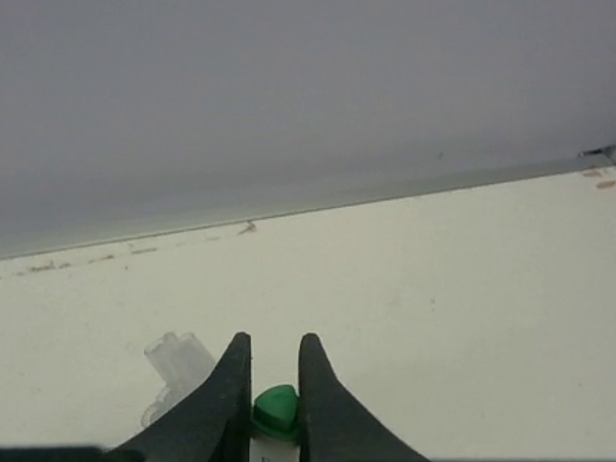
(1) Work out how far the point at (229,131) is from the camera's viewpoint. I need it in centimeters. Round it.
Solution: About 46 centimeters.
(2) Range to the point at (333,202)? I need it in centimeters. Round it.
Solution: Looks like 53 centimeters.
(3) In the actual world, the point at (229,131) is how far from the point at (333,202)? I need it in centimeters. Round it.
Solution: Looks like 12 centimeters.
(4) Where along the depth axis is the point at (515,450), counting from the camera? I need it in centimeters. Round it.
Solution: It's 37 centimeters away.
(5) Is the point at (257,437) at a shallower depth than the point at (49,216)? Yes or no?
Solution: Yes.
